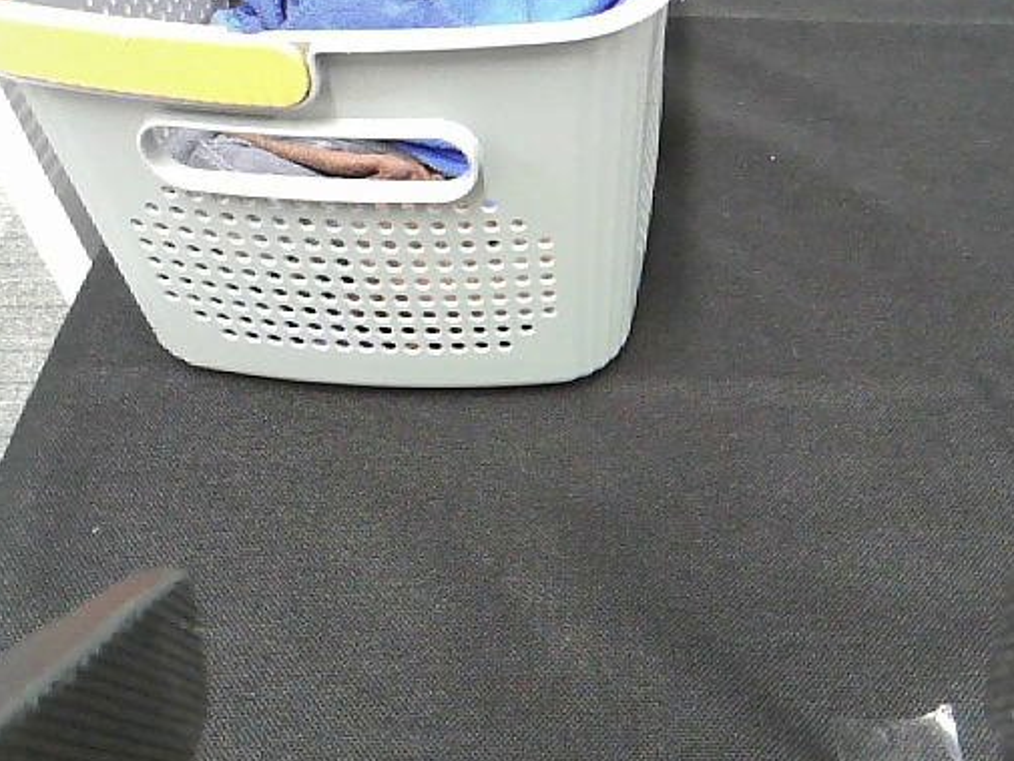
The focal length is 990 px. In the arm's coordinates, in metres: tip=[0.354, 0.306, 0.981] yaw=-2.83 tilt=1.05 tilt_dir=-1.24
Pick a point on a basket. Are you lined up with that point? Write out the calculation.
Basket: at (490, 278)
Where the gripper would land, going straight down: below the image
Error right in the image ≈ -0.046 m
Error up in the image ≈ 0.236 m
Image right, in the arm's axes = (cos(yaw), sin(yaw)) = (cos(-2.83), sin(-2.83)) = (-0.952, -0.307)
Image up, in the arm's axes = (-sin(yaw), cos(yaw)) = (0.307, -0.952)
Move = error right * image right + error up * image up = -0.046 * (-0.952, -0.307) + 0.236 * (0.307, -0.952) = (0.116, -0.211) m
New position = tip + move = (0.354, 0.306) + (0.116, -0.211) = (0.470, 0.095) m
Length of the move = sqrt(0.116^2 + (-0.211)^2) = 0.241 m
Lined up (within 0.02 m)? 0.241 >= 0.02, so no
